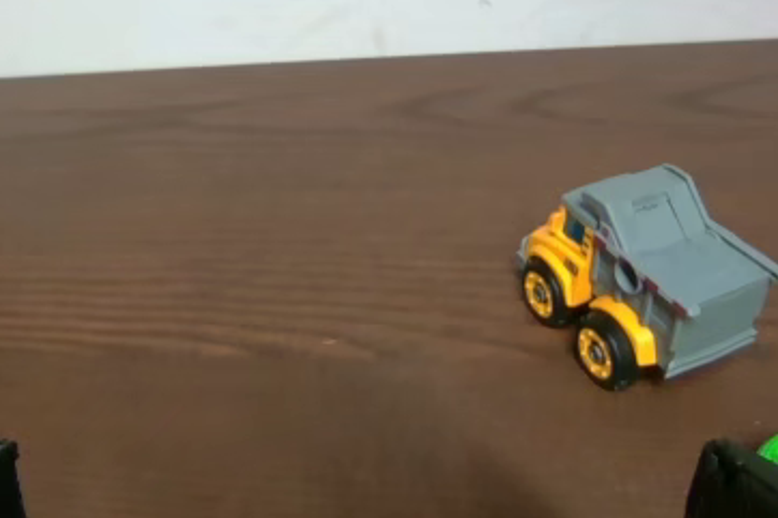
The truck should sit in the middle of the final image. Adding canvas is not allowed, only trimming: which side, left or right?
A) right
B) left
B
If I draw an arrow from the gripper to the truck, does it point right or left?
A) right
B) left
A
